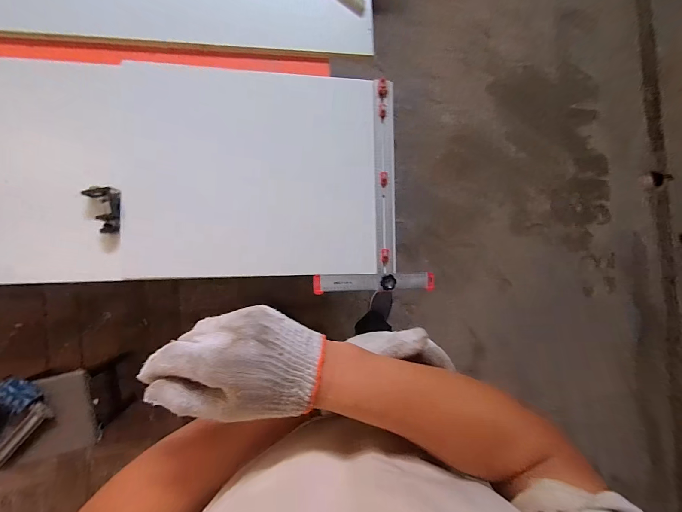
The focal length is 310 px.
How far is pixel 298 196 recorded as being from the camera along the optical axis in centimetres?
104.7

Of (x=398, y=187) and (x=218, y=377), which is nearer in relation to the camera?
(x=218, y=377)

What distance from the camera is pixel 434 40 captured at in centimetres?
170.0

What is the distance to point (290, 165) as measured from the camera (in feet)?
3.383

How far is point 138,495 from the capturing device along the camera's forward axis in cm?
27.5

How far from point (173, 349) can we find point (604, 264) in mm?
2210

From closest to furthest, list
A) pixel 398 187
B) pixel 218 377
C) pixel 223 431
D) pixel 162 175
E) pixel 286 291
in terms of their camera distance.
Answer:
pixel 218 377
pixel 223 431
pixel 162 175
pixel 286 291
pixel 398 187

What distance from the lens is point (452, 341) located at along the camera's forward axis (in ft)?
5.267

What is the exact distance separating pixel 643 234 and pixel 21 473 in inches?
134.32

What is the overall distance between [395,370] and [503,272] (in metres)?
1.641

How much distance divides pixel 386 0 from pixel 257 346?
2.088 metres

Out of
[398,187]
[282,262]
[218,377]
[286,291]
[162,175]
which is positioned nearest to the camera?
[218,377]

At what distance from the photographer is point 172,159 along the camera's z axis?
0.913 meters

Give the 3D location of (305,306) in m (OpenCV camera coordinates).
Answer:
(-0.168, 0.235, 1.440)

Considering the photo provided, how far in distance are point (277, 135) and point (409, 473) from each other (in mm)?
976

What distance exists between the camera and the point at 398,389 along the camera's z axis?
0.279m

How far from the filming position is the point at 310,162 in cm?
102.8

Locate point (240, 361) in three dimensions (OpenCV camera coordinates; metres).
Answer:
(-0.076, 0.080, 0.232)

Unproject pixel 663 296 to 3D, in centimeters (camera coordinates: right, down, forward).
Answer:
(180.3, 22.7, 171.5)

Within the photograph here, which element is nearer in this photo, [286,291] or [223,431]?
[223,431]

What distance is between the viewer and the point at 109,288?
1329 millimetres

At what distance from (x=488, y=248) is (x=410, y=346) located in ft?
4.945
